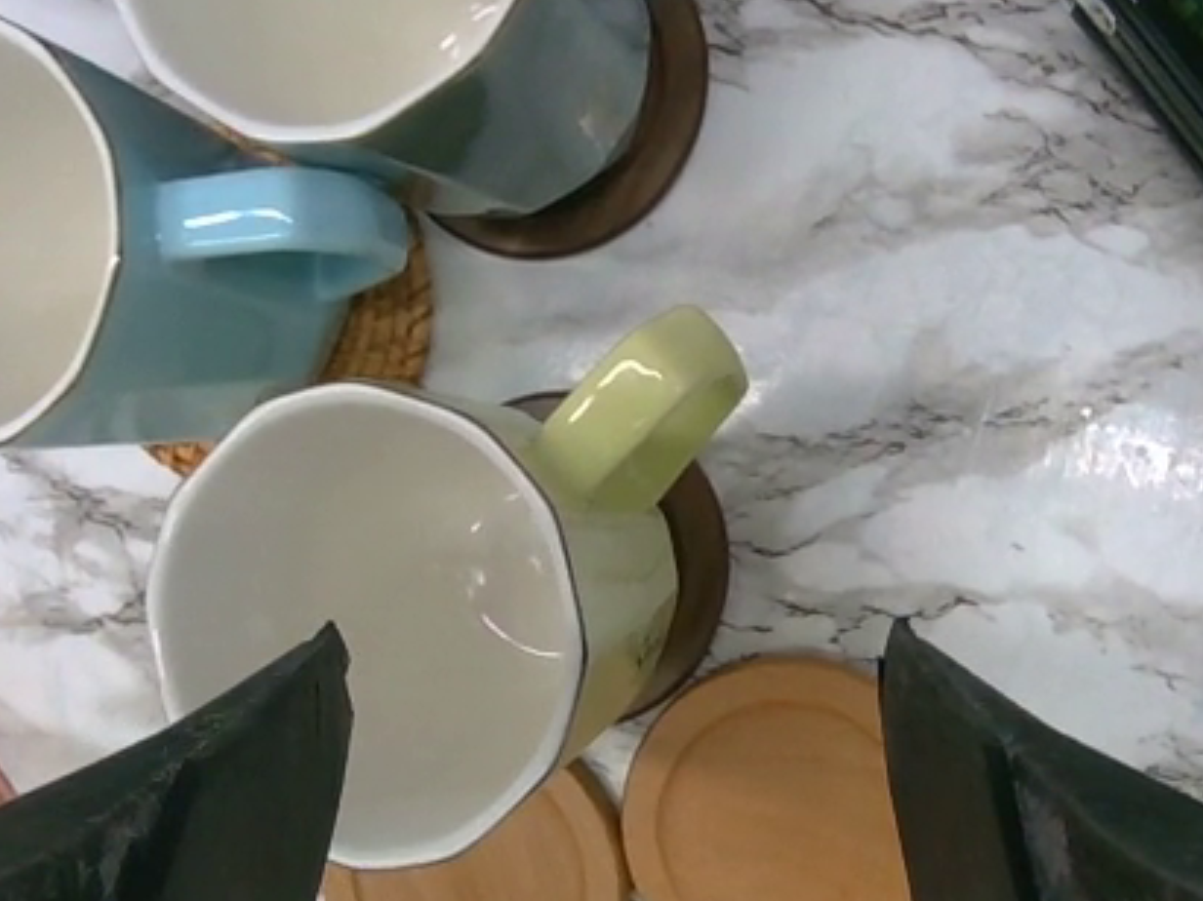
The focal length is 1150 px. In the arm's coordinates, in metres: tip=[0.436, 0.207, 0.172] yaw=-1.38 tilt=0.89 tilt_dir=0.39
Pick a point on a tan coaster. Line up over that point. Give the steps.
Tan coaster: pixel (759, 832)
Where the gripper would land: (779, 589)
Error right in the picture ≈ -0.005 m
Error up in the picture ≈ -0.062 m
Picture right, in the arm's axes = (cos(yaw), sin(yaw)) = (cos(-1.38), sin(-1.38)) = (0.190, -0.982)
Picture up, in the arm's axes = (-sin(yaw), cos(yaw)) = (0.982, 0.190)
Move = error right × picture right + error up × picture up = -0.005 × (0.190, -0.982) + (-0.062) × (0.982, 0.190) = (-0.062, -0.007) m
Goal = tip + move = (0.436, 0.207) + (-0.062, -0.007) = (0.374, 0.200) m
Distance to move = √((-0.062)² + (-0.007)²) = 0.062 m
Lined up already (within 0.02 m)? 0.062 ≥ 0.02, so no
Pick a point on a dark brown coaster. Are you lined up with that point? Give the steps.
Dark brown coaster: pixel (636, 182)
Where the gripper would land: (779, 589)
Error right in the picture ≈ -0.034 m
Error up in the picture ≈ 0.105 m
Picture right, in the arm's axes = (cos(yaw), sin(yaw)) = (cos(-1.38), sin(-1.38)) = (0.190, -0.982)
Picture up, in the arm's axes = (-sin(yaw), cos(yaw)) = (0.982, 0.190)
Move = error right × picture right + error up × picture up = -0.034 × (0.190, -0.982) + 0.105 × (0.982, 0.190) = (0.097, 0.053) m
Goal = tip + move = (0.436, 0.207) + (0.097, 0.053) = (0.533, 0.260) m
Distance to move = √(0.097² + 0.053²) = 0.111 m
Lined up (within 0.02 m)? 0.111 ≥ 0.02, so no
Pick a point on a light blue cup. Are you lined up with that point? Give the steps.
Light blue cup: pixel (13, 250)
Where the gripper would land: (779, 589)
Error right in the picture ≈ -0.149 m
Error up in the picture ≈ 0.078 m
Picture right, in the arm's axes = (cos(yaw), sin(yaw)) = (cos(-1.38), sin(-1.38)) = (0.190, -0.982)
Picture up, in the arm's axes = (-sin(yaw), cos(yaw)) = (0.982, 0.190)
Move = error right × picture right + error up × picture up = -0.149 × (0.190, -0.982) + 0.078 × (0.982, 0.190) = (0.048, 0.161) m
Goal = tip + move = (0.436, 0.207) + (0.048, 0.161) = (0.484, 0.368) m
Distance to move = √(0.048² + 0.161²) = 0.168 m
Lined up (within 0.02 m)? 0.168 ≥ 0.02, so no
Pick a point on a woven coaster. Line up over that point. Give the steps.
Woven coaster: pixel (381, 343)
Where the gripper would land: (779, 589)
Error right in the picture ≈ -0.107 m
Error up in the picture ≈ 0.068 m
Picture right, in the arm's axes = (cos(yaw), sin(yaw)) = (cos(-1.38), sin(-1.38)) = (0.190, -0.982)
Picture up, in the arm's axes = (-sin(yaw), cos(yaw)) = (0.982, 0.190)
Move = error right × picture right + error up × picture up = -0.107 × (0.190, -0.982) + 0.068 × (0.982, 0.190) = (0.046, 0.118) m
Goal = tip + move = (0.436, 0.207) + (0.046, 0.118) = (0.482, 0.325) m
Distance to move = √(0.046² + 0.118²) = 0.127 m
Lined up already (within 0.02 m)? 0.127 ≥ 0.02, so no
